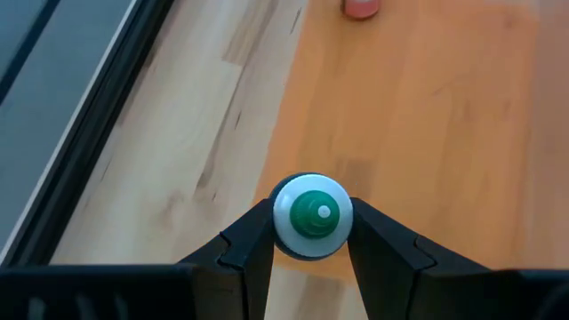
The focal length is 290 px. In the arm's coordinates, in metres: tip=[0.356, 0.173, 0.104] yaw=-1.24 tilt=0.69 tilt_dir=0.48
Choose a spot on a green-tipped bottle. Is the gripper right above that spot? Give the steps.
Green-tipped bottle: at (311, 216)
Where the gripper would land: (313, 213)
Offset right in the picture ≈ 0.000 m
Offset up in the picture ≈ -0.005 m
Picture right, in the arm's axes = (cos(yaw), sin(yaw)) = (cos(-1.24), sin(-1.24)) = (0.325, -0.946)
Picture up, in the arm's axes = (-sin(yaw), cos(yaw)) = (0.946, 0.325)
Move = offset right × picture right + offset up × picture up = 0.000 × (0.325, -0.946) + (-0.005) × (0.946, 0.325) = (-0.005, -0.002) m
New position = tip + move = (0.356, 0.173) + (-0.005, -0.002) = (0.351, 0.171) m
Distance to move = √((-0.005)² + (-0.002)²) = 0.005 m
Lined up (within 0.02 m)? 0.005 < 0.02, so yes
